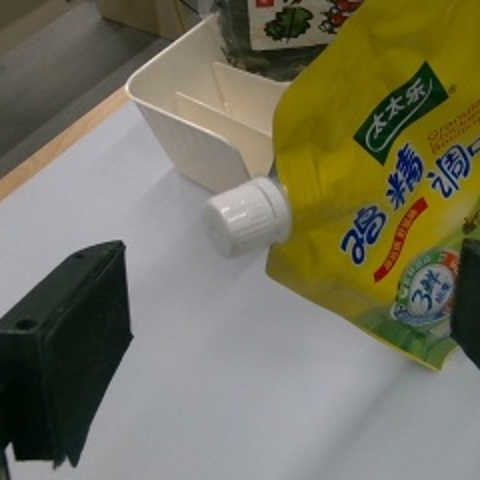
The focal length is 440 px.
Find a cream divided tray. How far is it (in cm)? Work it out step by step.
Location: (181, 91)
Opposite edges: (166, 148), (260, 77)
Size in pixels = √((260 - 166)² + (148 - 77)²) = 118 px
Real size ≈ 9.6 cm
Distance = focal length · real size / size in pixels = 440 · 9.6 / 118 = 35.8 cm
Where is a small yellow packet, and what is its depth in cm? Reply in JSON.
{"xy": [443, 145], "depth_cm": 16.8}
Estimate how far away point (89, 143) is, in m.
0.45
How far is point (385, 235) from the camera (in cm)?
17.0
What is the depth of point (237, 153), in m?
0.27
